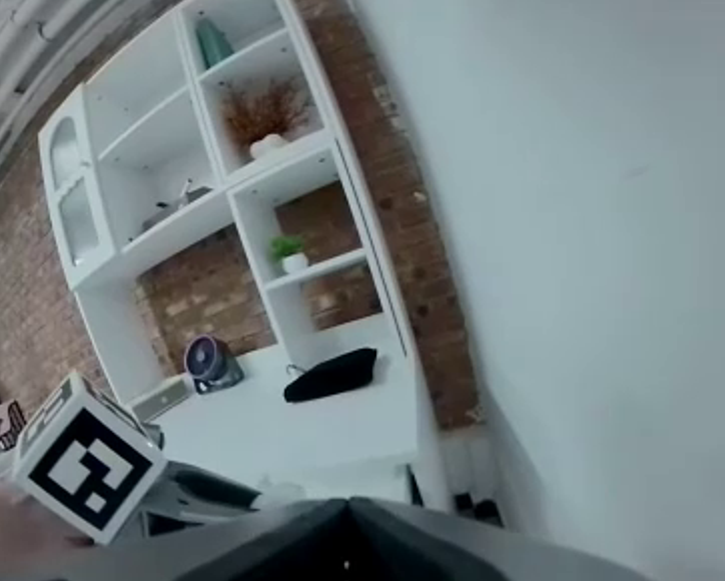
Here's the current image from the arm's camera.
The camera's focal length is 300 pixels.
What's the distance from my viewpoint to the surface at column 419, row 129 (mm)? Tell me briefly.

Close to 714 millimetres.

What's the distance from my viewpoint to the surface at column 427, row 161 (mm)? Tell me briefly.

Close to 755 millimetres.

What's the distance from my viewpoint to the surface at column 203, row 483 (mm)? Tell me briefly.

Close to 215 millimetres.

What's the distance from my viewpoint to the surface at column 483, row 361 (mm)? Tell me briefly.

Close to 756 millimetres.

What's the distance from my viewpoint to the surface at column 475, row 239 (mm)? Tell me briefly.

Close to 554 millimetres.

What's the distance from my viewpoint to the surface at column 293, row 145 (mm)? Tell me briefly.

Close to 650 millimetres.

